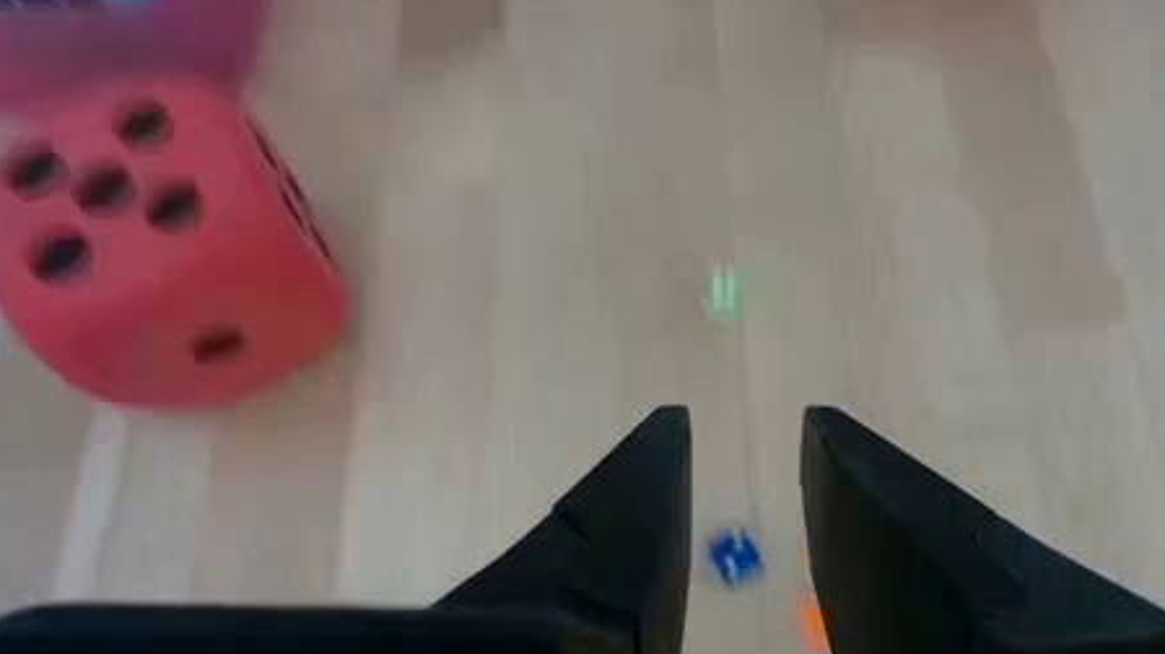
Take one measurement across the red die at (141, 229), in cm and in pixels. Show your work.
Physical span ≈ 10.8 cm
Opposite edges: (76, 99), (226, 399)
Apparent span = √((226 - 76)² + (399 - 99)²) = 335 px
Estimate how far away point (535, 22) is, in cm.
38.5
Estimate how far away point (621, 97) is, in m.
0.369
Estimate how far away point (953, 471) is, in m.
0.305
